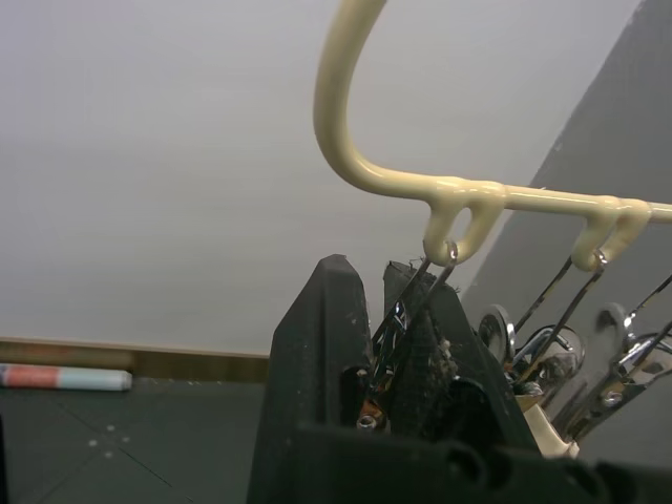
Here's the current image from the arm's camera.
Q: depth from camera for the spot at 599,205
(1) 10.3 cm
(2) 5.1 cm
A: (1)
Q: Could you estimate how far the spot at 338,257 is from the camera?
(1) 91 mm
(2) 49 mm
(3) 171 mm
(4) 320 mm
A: (1)
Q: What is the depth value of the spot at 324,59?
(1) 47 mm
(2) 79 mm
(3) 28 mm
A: (2)
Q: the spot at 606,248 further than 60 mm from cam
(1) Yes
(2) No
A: (1)
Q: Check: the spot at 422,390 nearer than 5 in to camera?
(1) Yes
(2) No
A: (1)
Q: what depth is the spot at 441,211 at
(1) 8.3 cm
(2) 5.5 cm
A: (1)
